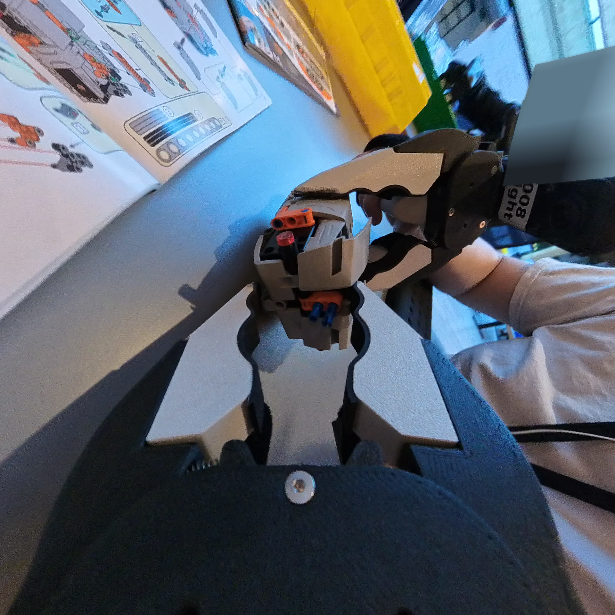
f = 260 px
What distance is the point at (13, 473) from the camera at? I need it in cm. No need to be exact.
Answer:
around 8 cm
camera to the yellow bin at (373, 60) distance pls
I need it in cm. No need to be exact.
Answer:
around 42 cm
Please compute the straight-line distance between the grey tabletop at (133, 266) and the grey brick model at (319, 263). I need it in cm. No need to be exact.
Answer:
around 9 cm
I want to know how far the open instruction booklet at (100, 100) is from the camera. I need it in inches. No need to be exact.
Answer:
around 5 in
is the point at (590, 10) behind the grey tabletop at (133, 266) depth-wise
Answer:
yep
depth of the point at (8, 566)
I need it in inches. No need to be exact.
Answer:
around 3 in
